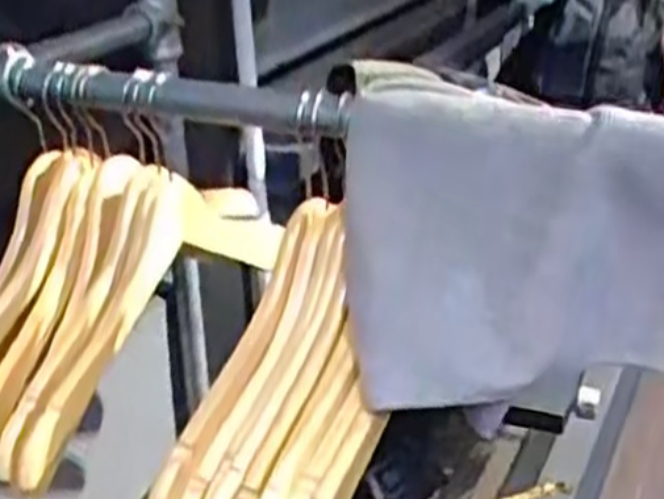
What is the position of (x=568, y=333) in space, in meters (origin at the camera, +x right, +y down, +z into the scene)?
(0.148, 0.053, 0.653)

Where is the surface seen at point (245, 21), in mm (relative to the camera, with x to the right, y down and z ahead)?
(-105, -274, 1248)

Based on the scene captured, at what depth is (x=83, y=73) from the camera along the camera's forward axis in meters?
0.815

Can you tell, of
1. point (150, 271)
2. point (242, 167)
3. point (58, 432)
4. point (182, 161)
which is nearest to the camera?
point (58, 432)

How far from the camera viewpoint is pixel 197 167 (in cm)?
116.0

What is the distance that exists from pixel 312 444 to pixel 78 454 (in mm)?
504

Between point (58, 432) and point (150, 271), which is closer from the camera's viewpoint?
point (58, 432)

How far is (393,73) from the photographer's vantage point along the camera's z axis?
131.4 centimetres

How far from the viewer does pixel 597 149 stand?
2.053 ft

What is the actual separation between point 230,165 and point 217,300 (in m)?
0.164

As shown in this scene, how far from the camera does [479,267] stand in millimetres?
642

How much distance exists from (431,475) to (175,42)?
929mm

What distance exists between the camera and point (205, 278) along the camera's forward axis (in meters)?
1.142

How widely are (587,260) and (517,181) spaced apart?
66mm

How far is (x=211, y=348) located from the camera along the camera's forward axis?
1.213 m

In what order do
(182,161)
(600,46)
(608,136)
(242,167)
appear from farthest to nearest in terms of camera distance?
(600,46)
(242,167)
(182,161)
(608,136)

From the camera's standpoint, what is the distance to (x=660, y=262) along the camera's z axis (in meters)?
0.654

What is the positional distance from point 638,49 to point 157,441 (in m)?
1.158

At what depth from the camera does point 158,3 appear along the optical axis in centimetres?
104.8

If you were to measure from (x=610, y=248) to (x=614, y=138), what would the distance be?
0.224 feet

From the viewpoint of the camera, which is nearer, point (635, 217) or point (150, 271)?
point (635, 217)

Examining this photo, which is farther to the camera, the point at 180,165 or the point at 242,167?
the point at 242,167

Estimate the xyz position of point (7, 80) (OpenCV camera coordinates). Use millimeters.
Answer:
(-261, -135, 824)
